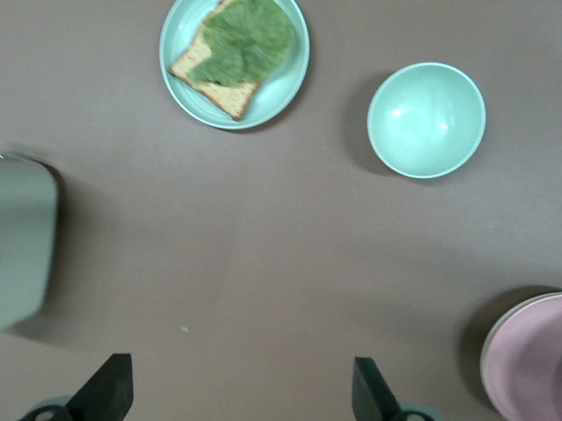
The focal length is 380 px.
what in-plane offset gets the end effector aligned with the blue plate at (279, 89) in the wrist cam view
Use a full sentence.
Answer:
For a straight-on approach to the blue plate at (279, 89), shift the end effector 2.7 centimetres to the right and 22.7 centimetres up.
How far must the end effector move forward until its tips are level with the blue plate at (279, 89)? Use a full sentence.
Answer:
Looking down the gripper's axis, the fingertips are behind the blue plate at (279, 89) by 35.5 centimetres.
